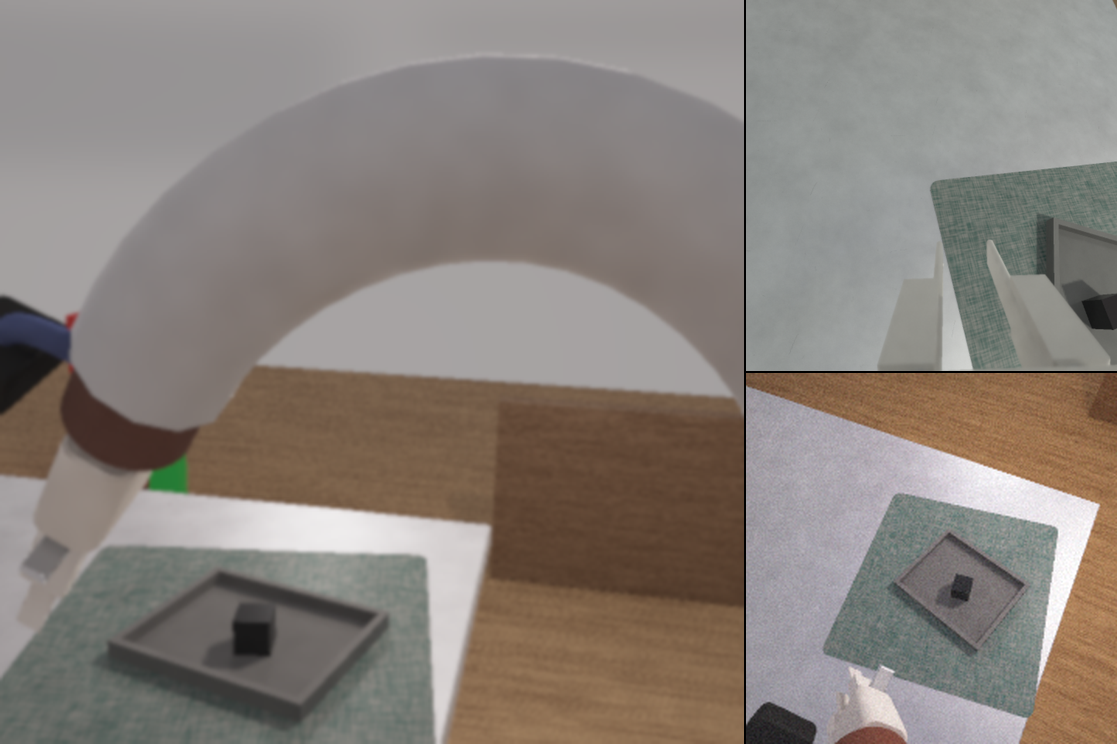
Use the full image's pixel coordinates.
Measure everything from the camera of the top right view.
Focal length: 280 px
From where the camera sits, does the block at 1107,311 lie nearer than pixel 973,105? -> Yes
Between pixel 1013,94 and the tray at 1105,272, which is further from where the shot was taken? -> pixel 1013,94
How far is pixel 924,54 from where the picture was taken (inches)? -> 18.6
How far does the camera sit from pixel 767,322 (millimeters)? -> 273
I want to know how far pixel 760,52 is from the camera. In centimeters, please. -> 39.2
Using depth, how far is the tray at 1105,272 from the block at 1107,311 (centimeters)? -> 7.6
